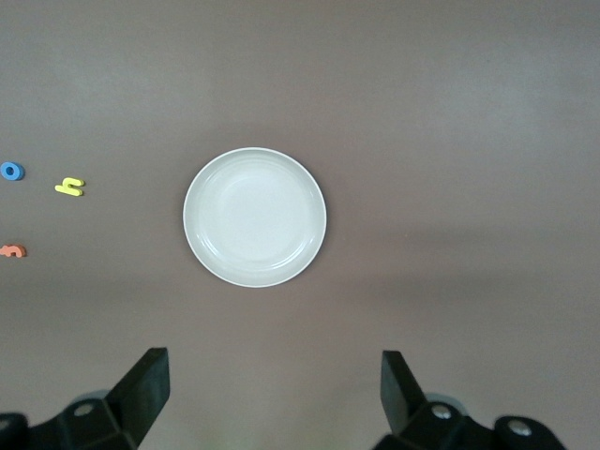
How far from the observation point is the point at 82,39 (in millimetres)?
471

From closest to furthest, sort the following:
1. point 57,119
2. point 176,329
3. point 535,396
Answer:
1. point 57,119
2. point 176,329
3. point 535,396

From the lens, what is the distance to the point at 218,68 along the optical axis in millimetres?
484

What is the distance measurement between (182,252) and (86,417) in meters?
0.45

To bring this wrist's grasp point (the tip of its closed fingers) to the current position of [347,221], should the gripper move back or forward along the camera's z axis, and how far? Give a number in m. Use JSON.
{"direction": "forward", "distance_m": 0.370}

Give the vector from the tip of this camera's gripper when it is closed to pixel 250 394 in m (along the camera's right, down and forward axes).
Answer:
(-0.073, 0.214, 0.425)

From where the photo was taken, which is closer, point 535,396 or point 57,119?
point 57,119

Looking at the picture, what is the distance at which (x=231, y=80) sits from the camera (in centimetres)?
48.8

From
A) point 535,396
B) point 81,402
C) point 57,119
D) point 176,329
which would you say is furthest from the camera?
point 535,396

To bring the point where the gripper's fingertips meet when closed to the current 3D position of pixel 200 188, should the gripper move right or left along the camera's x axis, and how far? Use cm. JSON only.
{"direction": "left", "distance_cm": 13.1}

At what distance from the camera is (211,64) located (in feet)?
1.58

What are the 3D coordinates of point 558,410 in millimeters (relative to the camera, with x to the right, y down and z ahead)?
(433, 311, 609)

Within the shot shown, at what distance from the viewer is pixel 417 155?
51.7 cm

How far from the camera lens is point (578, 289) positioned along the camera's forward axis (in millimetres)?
567

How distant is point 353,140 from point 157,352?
42.5 centimetres

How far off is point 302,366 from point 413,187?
0.33m

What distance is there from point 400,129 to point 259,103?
0.657 feet

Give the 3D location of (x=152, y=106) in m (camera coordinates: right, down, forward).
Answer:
(-0.205, -0.164, 0.492)

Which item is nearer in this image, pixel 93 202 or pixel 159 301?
pixel 93 202

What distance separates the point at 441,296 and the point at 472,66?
0.34 m

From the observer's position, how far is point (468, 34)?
0.48 m

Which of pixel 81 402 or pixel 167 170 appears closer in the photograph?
pixel 81 402

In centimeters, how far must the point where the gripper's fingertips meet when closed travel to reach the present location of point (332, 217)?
37.9

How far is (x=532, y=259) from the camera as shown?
0.55m

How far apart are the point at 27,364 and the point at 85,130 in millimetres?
380

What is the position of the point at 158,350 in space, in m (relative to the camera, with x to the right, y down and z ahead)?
(-0.057, 0.049, 0.144)

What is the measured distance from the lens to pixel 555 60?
19.49 inches
